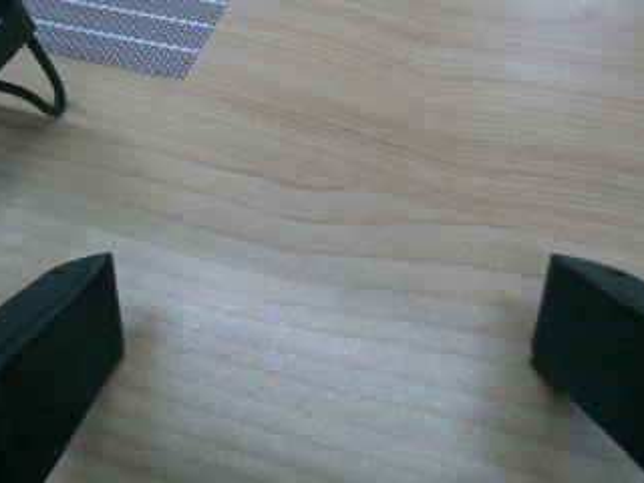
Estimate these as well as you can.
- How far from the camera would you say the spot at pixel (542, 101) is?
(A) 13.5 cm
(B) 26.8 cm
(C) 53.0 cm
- (A)
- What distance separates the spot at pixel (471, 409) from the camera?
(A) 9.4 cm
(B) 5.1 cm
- (A)
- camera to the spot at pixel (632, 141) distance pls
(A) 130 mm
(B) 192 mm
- (A)
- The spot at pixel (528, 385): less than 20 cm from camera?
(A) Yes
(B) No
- (A)
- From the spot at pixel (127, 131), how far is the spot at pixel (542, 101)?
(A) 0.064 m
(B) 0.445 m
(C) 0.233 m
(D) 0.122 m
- (D)
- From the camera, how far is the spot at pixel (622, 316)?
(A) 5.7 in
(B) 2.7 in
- (B)
